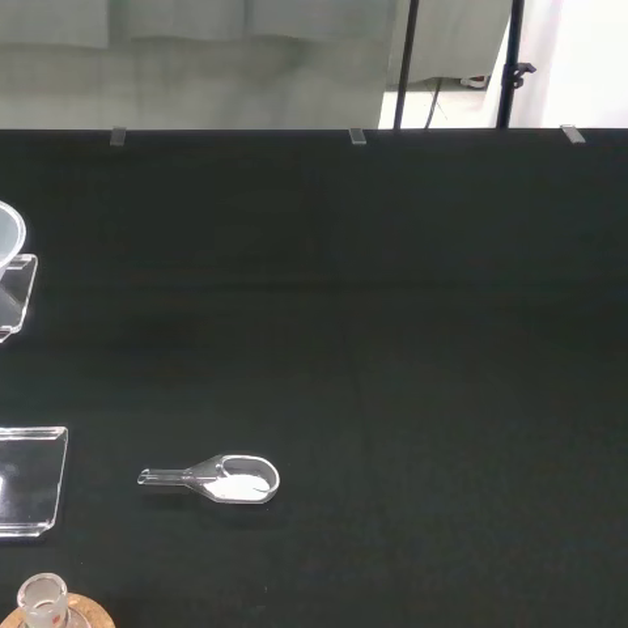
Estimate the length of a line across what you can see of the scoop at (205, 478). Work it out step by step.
Actual span ≈ 10.7 cm
Edges: (139, 478), (279, 478)
Span in pixels = 279 - 139 = 140 px
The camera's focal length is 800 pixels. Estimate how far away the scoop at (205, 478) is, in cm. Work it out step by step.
Depth = focal length * actual span / span in pixels = 800 * 10.7 / 140 = 61.1 cm
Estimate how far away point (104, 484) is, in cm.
61.1
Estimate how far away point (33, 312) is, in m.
0.767
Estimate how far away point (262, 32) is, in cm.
135.3
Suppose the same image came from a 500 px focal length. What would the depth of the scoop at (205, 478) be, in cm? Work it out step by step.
Depth = focal length * actual span / span in pixels = 500 * 10.7 / 140 = 38.2 cm
